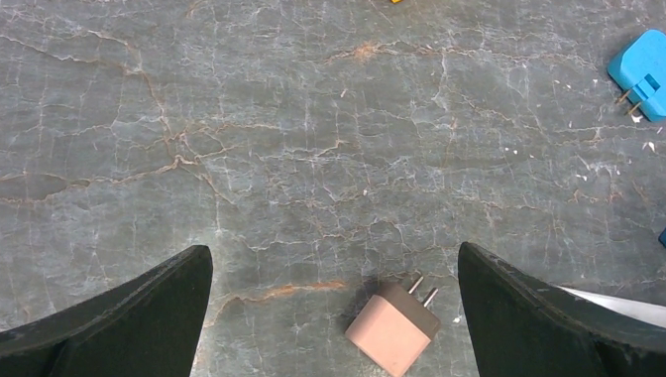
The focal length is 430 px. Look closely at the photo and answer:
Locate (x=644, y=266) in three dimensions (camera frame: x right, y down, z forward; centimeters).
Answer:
(23.9, 5.9, 31.9)

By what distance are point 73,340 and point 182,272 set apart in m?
0.049

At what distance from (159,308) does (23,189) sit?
0.209 m

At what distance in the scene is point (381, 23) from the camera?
322 mm

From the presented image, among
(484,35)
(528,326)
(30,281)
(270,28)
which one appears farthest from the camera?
(484,35)

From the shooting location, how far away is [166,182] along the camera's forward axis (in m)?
0.272

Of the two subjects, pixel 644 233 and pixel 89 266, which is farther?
pixel 644 233

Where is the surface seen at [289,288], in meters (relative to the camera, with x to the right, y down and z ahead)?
(-0.027, 0.064, 0.272)

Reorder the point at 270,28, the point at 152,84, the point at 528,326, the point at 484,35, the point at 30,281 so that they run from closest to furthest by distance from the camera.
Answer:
the point at 528,326 < the point at 30,281 < the point at 152,84 < the point at 270,28 < the point at 484,35

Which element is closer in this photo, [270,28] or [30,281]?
[30,281]

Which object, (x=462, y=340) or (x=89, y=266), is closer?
(x=89, y=266)

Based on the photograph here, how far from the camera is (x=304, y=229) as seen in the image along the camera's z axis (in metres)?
0.281

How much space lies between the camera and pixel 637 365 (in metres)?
0.059

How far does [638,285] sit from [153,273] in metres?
0.347

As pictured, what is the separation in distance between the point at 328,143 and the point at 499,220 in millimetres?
135

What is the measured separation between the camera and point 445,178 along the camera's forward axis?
306 millimetres

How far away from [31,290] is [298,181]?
0.558 feet

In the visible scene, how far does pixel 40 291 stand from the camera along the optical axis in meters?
0.248

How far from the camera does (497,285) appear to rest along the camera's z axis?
0.111 meters

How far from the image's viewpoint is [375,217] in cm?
29.1

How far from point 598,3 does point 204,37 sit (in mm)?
325

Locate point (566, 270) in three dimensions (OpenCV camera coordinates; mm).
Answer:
(171, 60, 307)

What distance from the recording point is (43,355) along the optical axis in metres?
0.066
